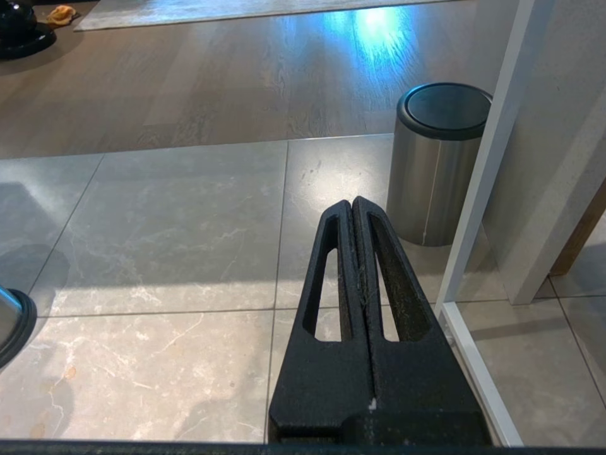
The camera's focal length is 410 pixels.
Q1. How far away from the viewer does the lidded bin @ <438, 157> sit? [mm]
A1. 767

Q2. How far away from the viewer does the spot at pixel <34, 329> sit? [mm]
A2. 899

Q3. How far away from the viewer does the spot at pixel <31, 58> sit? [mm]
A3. 1779

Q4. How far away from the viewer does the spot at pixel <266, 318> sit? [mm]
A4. 852

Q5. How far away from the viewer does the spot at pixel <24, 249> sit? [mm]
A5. 1058

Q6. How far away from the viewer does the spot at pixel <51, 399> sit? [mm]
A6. 790

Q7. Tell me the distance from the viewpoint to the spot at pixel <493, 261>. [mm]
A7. 881

